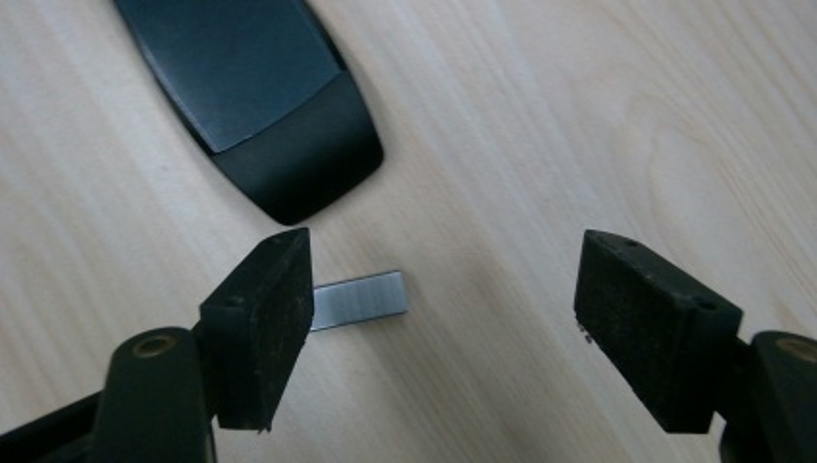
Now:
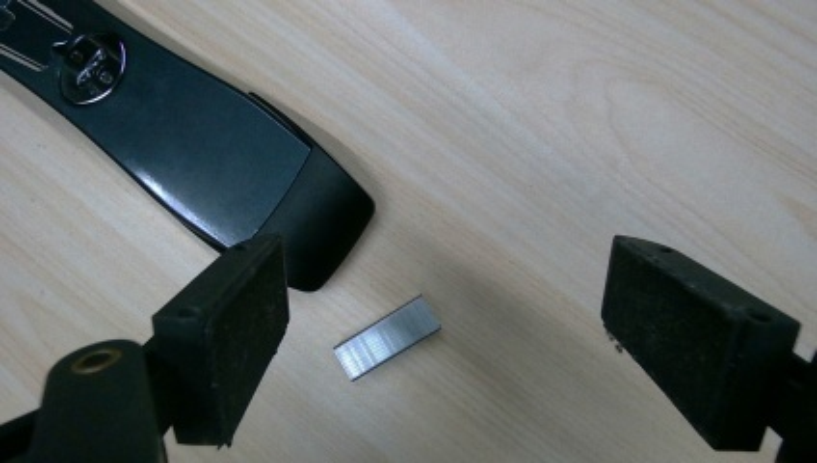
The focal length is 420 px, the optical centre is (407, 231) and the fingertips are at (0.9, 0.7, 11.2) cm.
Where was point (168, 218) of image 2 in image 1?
[148, 88]
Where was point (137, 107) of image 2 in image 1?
out of view
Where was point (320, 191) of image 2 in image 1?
[334, 121]
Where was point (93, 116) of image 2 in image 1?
out of view
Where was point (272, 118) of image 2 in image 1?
[308, 22]
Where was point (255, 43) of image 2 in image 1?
out of view
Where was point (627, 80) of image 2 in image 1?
[678, 130]
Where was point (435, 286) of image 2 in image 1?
[415, 266]
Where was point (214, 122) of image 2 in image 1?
[242, 0]
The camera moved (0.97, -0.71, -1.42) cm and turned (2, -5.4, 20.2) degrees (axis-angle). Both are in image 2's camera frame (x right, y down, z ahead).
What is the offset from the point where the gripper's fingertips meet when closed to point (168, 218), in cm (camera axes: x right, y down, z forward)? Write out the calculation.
In image 1: (148, 88)
Lens distortion: small
Without the rotation = (148, 88) rotated by (-2, 5.4, -20.2) degrees = (173, 196)
Parallax in y = 196 - 218 = -22 px
Pixels from centre = 196 - 231 = -35 px
Depth = (focal length * move down - pixels from centre * move ahead) / parallax = (420 * (-0.71) - (-35) * (-1.42)) / (-22) = (-298.2 - 49.7) / (-22) = -347.9 / (-22) = 15.8 cm
Right of the camera = (x - centre x) * depth / focal length = (168 - 407) * 15.8 / 420 = -9.0 cm
Down from the camera = (y - centre y) * depth / focal length = (218 - 231) * 15.8 / 420 = -0.5 cm
Offset = (right, down, depth) - fingertips = (-9.0, -0.5, 15.8) - (0.9, 0.7, 11.2) = (-9.9, -1.2, 4.6) cm
Between the fingers? no
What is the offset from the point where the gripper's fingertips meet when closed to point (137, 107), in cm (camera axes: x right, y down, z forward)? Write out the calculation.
In image 1: out of view, so can't triangulate
Estimated depth ≈ 14.2 cm
Right of the camera = (x - centre x) * depth / focal length = (137 - 407) * 14.2 / 420 = -9.1 cm
Down from the camera = (y - centre y) * depth / focal length = (107 - 231) * 14.2 / 420 = -4.2 cm
Offset = (right, down, depth) - fingertips = (-9.1, -4.2, 14.2) - (0.9, 0.7, 11.2) = (-10.0, -4.9, 3.0) cm
Between the fingers? no
